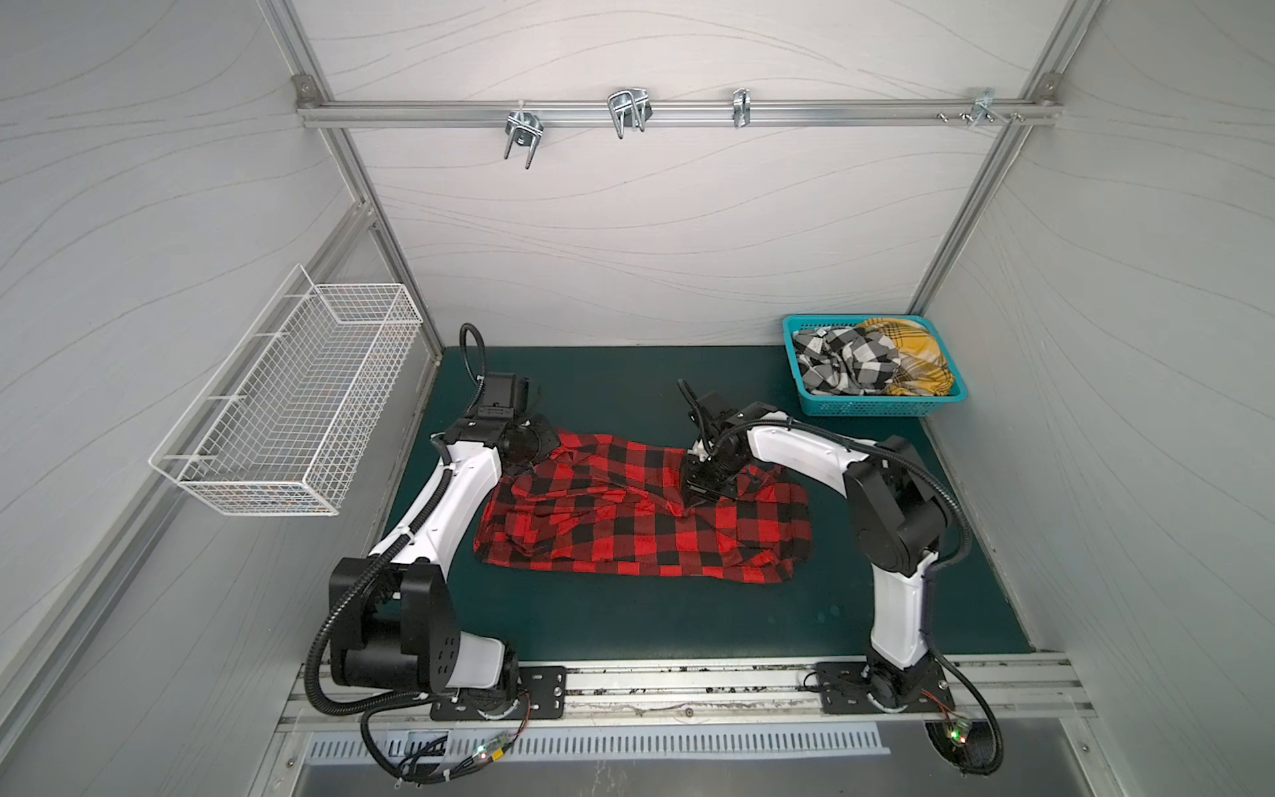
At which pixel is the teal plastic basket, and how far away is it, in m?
(870, 366), 1.061 m
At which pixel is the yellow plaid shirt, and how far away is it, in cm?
(922, 368), 105.3 cm
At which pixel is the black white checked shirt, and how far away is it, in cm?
(834, 360), 111.6 cm
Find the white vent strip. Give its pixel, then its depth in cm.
(424, 750), 71.9 cm
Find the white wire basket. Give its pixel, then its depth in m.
(286, 424), 0.697 m
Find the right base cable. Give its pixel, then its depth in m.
(965, 768), 0.686 m
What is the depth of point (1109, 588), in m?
0.488
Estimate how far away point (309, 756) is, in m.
0.701
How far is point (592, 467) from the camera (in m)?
0.905
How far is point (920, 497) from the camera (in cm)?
54.4
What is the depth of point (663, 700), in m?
0.747
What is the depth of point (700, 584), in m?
0.862
